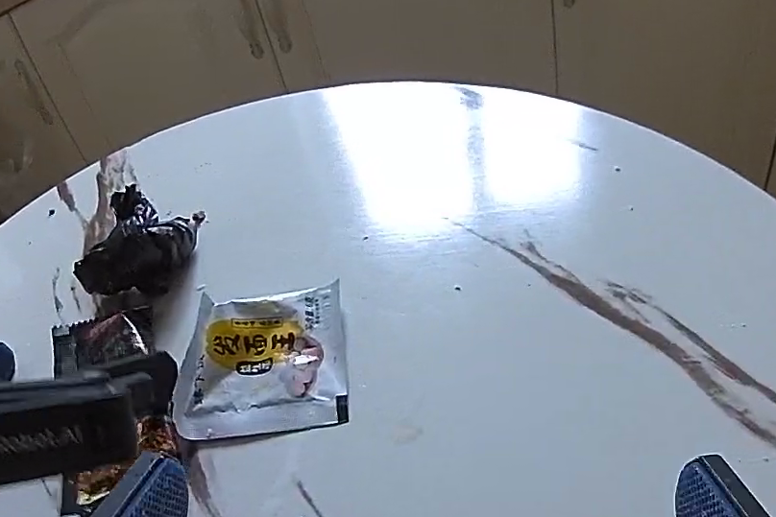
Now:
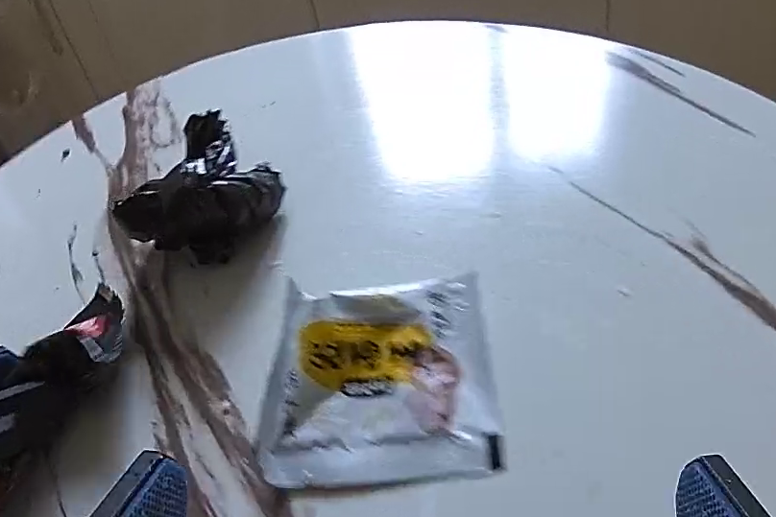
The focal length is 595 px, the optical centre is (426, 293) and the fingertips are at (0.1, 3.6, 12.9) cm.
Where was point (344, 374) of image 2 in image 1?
[239, 358]
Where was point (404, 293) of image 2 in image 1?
[286, 298]
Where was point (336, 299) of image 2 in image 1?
[235, 305]
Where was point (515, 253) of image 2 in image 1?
[376, 265]
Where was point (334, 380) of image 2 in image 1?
[231, 362]
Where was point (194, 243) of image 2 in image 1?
[140, 279]
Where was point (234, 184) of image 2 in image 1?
[163, 229]
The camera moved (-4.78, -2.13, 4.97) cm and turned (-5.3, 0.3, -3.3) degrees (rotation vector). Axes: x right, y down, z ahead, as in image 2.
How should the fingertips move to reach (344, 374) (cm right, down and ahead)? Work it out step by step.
Same point in image 1: (239, 358)
Lens distortion: too large to triangulate
Estimated depth ≈ 15.9 cm
Right of the camera = (x - centre x) * depth / focal length = (344 - 426) * 15.9 / 595 = -2.2 cm
Down from the camera = (y - centre y) * depth / focal length = (374 - 293) * 15.9 / 595 = 2.2 cm
Offset = (right, down, depth) - fingertips = (-2.2, 2.2, 15.9) - (0.1, 3.6, 12.9) = (-2.3, -1.4, 3.0) cm
Between the fingers? no
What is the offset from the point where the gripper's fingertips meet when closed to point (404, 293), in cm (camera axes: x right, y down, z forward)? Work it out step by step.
Same point in image 1: (286, 298)
Lens distortion: small
Corrected for the turn = (286, 298) rotated by (5.3, -0.3, 3.3) degrees = (284, 235)
Parallax in x = 284 - 404 = -120 px
Pixels from centre = 284 - 426 = -142 px
Depth = (focal length * move right - pixels from centre * move ahead) / parallax = (595 * (-4.78) - (-142) * 4.97) / (-120) = (-2844.1 - (-705.74)) / (-120) = -2138.36 / (-120) = 17.8 cm
Right of the camera = (x - centre x) * depth / focal length = (404 - 426) * 17.8 / 595 = -0.7 cm
Down from the camera = (y - centre y) * depth / focal length = (293 - 293) * 17.8 / 595 = 0.0 cm
Offset = (right, down, depth) - fingertips = (-0.7, 0.0, 17.8) - (0.1, 3.6, 12.9) = (-0.8, -3.6, 4.9) cm
Between the fingers? no
